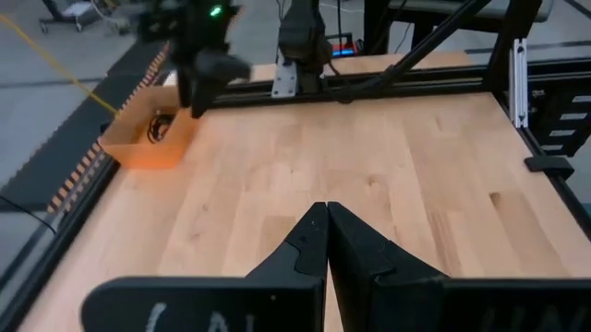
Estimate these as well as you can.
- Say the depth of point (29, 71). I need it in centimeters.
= 294.6
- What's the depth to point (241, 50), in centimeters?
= 272.1
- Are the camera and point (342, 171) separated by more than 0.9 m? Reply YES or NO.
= NO
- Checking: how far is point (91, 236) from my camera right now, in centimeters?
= 46.3
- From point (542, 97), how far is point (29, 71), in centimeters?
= 403.1
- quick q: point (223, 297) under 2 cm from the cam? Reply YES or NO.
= NO
